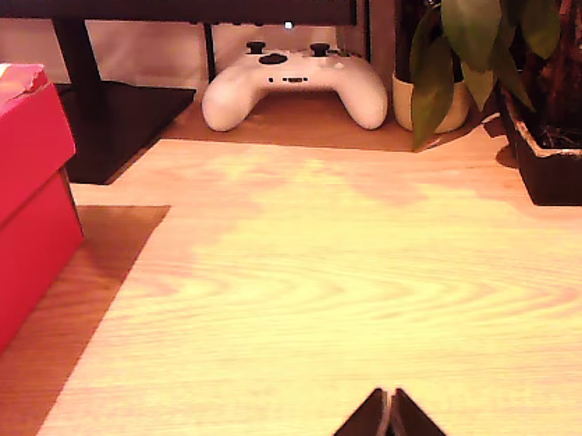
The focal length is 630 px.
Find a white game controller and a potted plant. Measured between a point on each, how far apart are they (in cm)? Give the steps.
White game controller: pixel (322, 68), depth: about 55.9 cm
Potted plant: pixel (572, 25), depth: about 45.0 cm
Gap in the image plane: about 18.7 cm
Depth gap = 55.9 - 45.0 = 10.9 cm
Distance = sqrt(gap in the image plane^2 + depth gap^2) = sqrt(18.7^2 + 10.9^2) = 21.6 cm
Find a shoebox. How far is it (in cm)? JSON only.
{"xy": [3, 231], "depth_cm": 32.1}
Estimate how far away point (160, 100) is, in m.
0.597
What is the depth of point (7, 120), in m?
0.316
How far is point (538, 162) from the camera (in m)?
0.426
